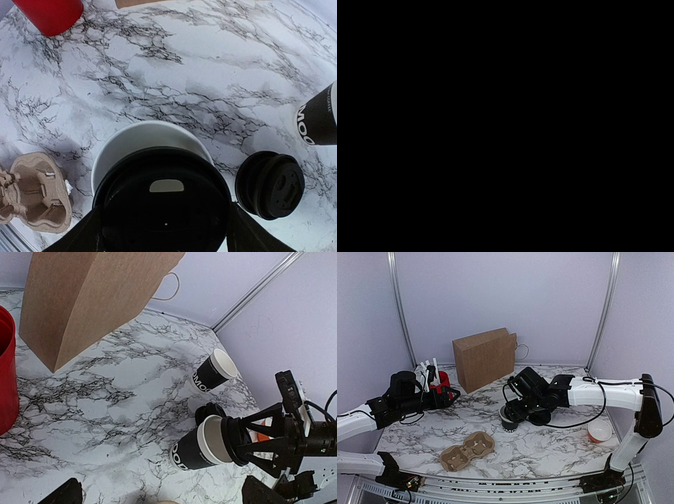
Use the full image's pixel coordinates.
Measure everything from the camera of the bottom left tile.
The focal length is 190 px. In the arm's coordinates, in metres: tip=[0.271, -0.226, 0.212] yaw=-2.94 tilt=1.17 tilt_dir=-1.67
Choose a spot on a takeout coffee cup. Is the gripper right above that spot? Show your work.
Takeout coffee cup: at (193, 453)
Where the gripper would land: (82, 499)
Gap right in the image ~ 0.151 m
Gap up in the image ~ 0.084 m
Image right, in the arm's axes = (cos(yaw), sin(yaw)) = (cos(-2.94), sin(-2.94)) = (-0.980, -0.200)
Image up, in the arm's axes = (-sin(yaw), cos(yaw)) = (0.200, -0.980)
Move = gap right * image right + gap up * image up = 0.151 * (-0.980, -0.200) + 0.084 * (0.200, -0.980) = (-0.131, -0.113) m
Goal = tip + move = (0.271, -0.226) + (-0.131, -0.113) = (0.140, -0.339) m
Length of the move = sqrt((-0.131)**2 + (-0.113)**2) = 0.173 m
Lined up (within 0.02 m)? 0.173 >= 0.02, so no
